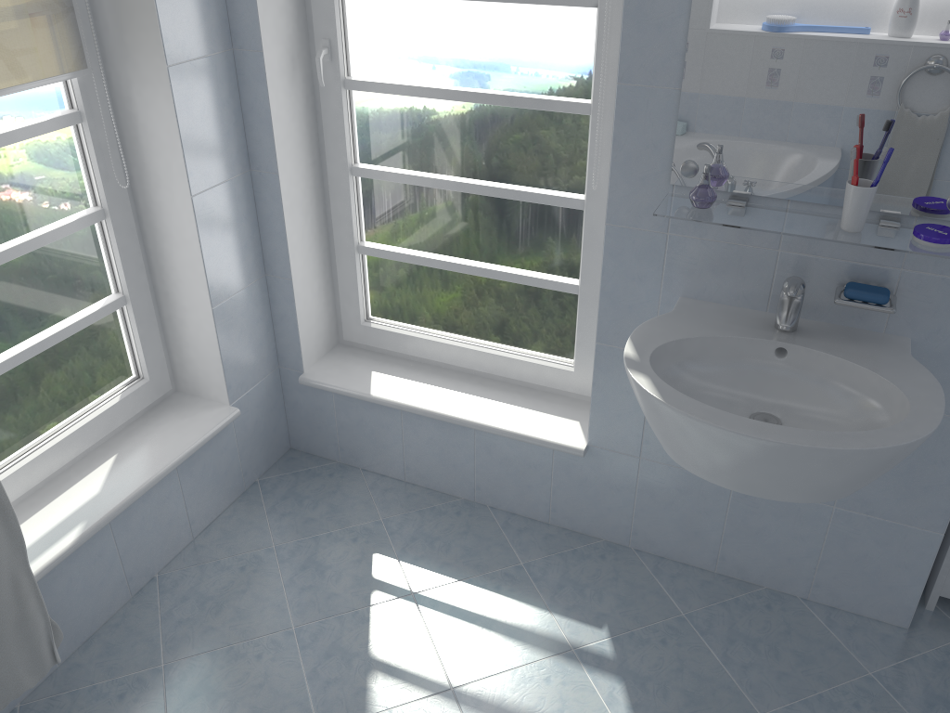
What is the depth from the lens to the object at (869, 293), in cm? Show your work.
Opposite edges: (843, 289), (889, 298)
Actual span across the line of sight ≈ 10.1 cm
Span in the image = √((889 - 843)² + (298 - 289)²) = 47 px
Focal length ≈ 820 px
Distance from the camera = focal length · actual span / span in the image = 820 · 10.1 / 47 = 176.2 cm
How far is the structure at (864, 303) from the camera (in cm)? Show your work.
Opposite edges: (835, 291), (895, 302)
Actual span across the line of sight ≈ 13.2 cm
Span in the image = √((895 - 835)² + (302 - 291)²) = 61 px
Distance from the camera = focal length · actual span / span in the image = 820 · 13.2 / 61 = 177.4 cm
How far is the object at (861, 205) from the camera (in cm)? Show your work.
Opposite edges: (862, 178), (851, 232)
Actual span across the line of sight ≈ 11.2 cm
Span in the image = √((862 - 851)² + (232 - 178)²) = 55 px
Distance from the camera = focal length · actual span / span in the image = 820 · 11.2 / 55 = 167.0 cm
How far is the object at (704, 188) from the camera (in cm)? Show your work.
Opposite edges: (711, 166), (690, 201)
Actual span across the line of sight ≈ 8.8 cm
Span in the image = √((711 - 690)² + (201 - 166)²) = 41 px
Distance from the camera = focal length · actual span / span in the image = 820 · 8.8 / 41 = 176.0 cm
